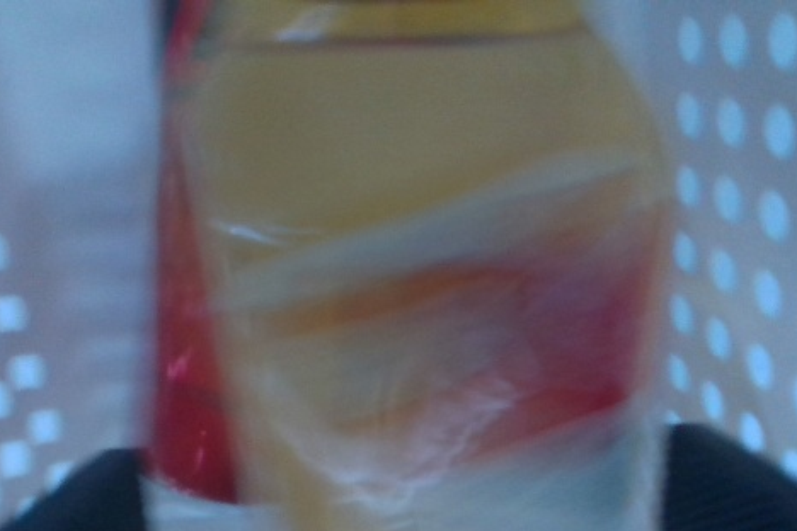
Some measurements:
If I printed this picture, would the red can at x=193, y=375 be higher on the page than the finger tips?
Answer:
Yes
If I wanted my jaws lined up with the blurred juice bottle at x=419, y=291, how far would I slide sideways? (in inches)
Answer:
Right by 0.4 inches
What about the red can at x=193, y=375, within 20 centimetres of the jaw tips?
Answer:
Yes
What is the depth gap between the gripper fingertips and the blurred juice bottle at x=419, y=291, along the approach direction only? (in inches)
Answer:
4.4 inches
